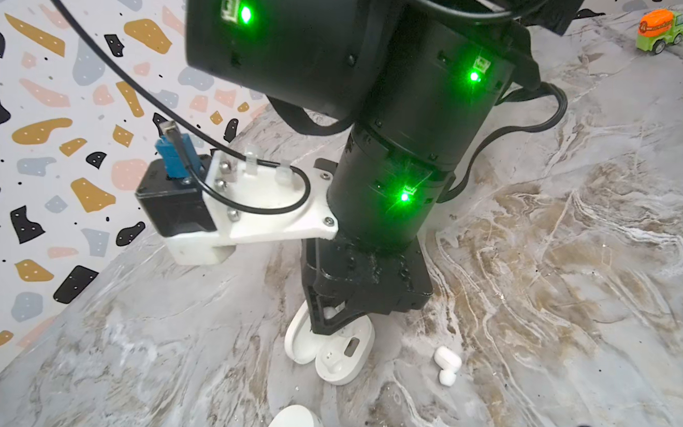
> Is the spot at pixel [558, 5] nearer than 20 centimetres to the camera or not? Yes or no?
yes
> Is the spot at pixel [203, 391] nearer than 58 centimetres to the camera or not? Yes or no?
yes
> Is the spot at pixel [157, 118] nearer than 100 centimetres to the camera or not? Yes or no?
yes
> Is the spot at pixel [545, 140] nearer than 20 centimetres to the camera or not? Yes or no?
no
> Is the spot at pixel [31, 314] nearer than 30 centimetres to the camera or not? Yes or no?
no
